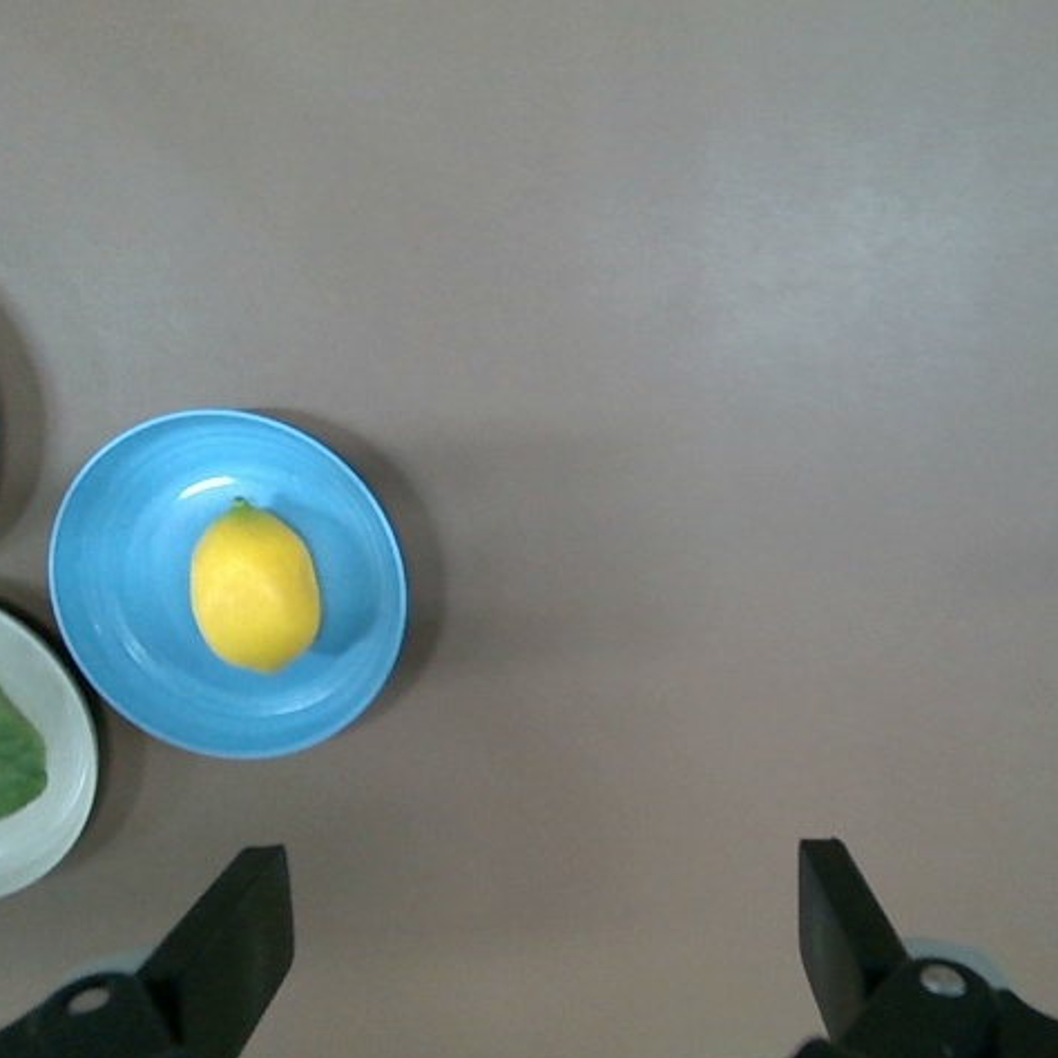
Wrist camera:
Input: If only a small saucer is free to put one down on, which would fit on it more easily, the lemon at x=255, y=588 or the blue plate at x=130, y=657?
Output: the lemon
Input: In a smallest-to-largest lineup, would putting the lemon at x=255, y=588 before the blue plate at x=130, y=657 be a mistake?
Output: no
